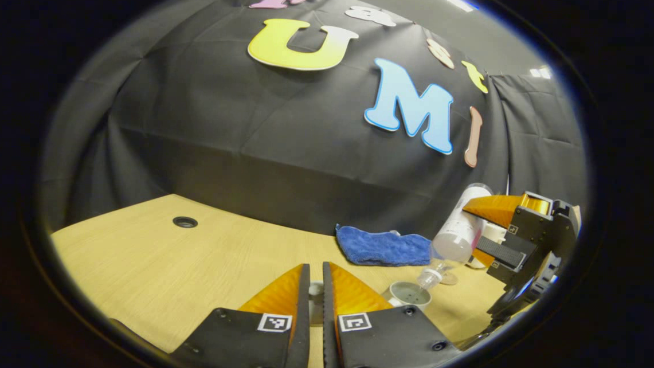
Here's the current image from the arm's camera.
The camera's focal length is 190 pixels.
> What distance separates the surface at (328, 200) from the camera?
That's 0.505 m.
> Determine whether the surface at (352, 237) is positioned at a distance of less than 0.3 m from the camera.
no
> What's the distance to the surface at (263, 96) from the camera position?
It's roughly 0.423 m from the lens.
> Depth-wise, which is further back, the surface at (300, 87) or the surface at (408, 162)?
The surface at (408, 162), it's more distant.
